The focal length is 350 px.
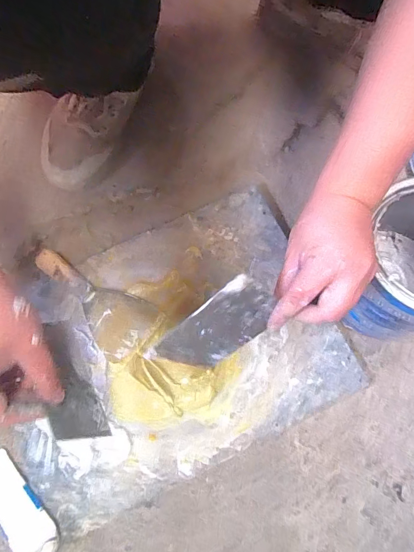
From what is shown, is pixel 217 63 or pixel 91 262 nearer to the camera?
pixel 91 262

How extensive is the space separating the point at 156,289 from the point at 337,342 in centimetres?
25.6

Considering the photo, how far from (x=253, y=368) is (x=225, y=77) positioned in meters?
0.462

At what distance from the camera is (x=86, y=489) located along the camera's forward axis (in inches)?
16.91

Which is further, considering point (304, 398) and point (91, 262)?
point (91, 262)

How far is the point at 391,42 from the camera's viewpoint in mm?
275

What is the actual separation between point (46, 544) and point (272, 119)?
65.3 cm

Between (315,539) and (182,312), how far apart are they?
1.043 feet

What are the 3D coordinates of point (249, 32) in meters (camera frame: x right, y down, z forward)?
(0.068, -0.392, 0.565)

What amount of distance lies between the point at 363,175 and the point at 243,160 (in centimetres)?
29.5

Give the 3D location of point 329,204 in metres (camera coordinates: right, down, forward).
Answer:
(0.106, -0.062, 0.304)

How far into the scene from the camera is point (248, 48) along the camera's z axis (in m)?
0.573

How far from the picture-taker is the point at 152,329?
0.473 meters

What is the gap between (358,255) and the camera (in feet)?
0.934

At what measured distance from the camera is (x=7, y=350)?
28.1cm

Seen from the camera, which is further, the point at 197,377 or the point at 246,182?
the point at 246,182

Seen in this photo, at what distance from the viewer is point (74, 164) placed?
1.604 ft

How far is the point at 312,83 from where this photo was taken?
0.569 m

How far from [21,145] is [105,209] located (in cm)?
16.2

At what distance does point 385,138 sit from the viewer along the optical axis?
0.289 meters

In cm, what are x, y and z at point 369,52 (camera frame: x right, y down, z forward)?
(13.7, -18.9, 29.7)
